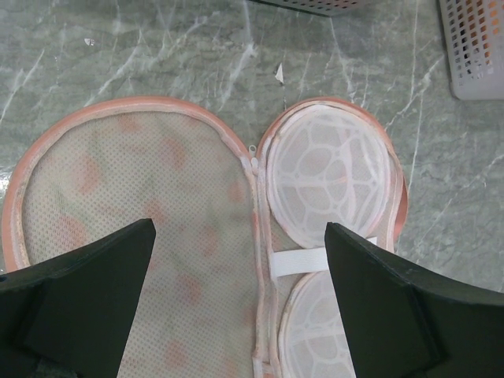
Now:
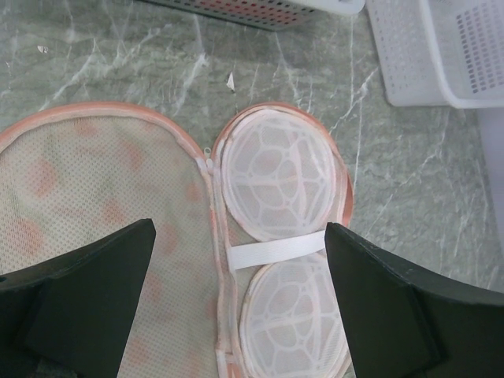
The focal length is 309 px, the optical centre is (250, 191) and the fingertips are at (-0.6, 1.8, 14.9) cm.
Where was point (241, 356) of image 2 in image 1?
[279, 367]
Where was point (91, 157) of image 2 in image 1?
[134, 155]
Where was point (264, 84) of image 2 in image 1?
[316, 76]
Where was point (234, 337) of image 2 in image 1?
[272, 347]
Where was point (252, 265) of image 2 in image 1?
[294, 273]
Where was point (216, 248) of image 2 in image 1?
[257, 253]
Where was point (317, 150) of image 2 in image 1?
[371, 150]
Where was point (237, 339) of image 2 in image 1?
[276, 349]
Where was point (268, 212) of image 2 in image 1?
[314, 216]
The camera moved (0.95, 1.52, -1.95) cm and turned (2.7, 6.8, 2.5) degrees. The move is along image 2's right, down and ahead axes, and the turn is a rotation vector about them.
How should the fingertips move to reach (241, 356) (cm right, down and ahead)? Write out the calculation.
In image 1: (279, 367)
Lens distortion: small
Corrected for the turn = (279, 367) rotated by (-2.7, -6.8, -2.5) degrees = (251, 385)
Disparity in y = 385 - 356 = 29 px
Pixels from centre = 385 - 191 = 194 px
Depth = (focal length * move down - pixels from centre * move ahead) / disparity = (309 * 1.52 - 194 * (-1.95)) / 29 = (469.68 - (-378.3)) / 29 = 847.98 / 29 = 29.2 cm
Right of the camera ≈ -0.9 cm
Down from the camera ≈ 15.8 cm
Offset = (right, down, depth) - fingertips = (-0.9, 15.8, 29.2) - (-0.6, 1.8, 14.9) = (-0.3, 14.0, 14.3) cm
Between the fingers? no
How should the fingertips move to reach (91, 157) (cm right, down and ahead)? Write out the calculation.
In image 1: (134, 155)
Lens distortion: small
Corrected for the turn = (134, 155) rotated by (-2.7, -6.8, -2.5) degrees = (89, 174)
Disparity in y = 174 - 157 = 17 px
Pixels from centre = 174 - 191 = -17 px
Depth = (focal length * move down - pixels from centre * move ahead) / disparity = (309 * 1.52 - (-17) * (-1.95)) / 17 = (469.68 - 33.15) / 17 = 436.53 / 17 = 25.7 cm
Right of the camera = (x - centre x) * depth / focal length = (91 - 250) * 25.7 / 309 = -13.2 cm
Down from the camera = (y - centre y) * depth / focal length = (157 - 191) * 25.7 / 309 = -2.8 cm
Offset = (right, down, depth) - fingertips = (-13.2, -2.8, 25.7) - (-0.6, 1.8, 14.9) = (-12.6, -4.6, 10.8) cm
Between the fingers? no
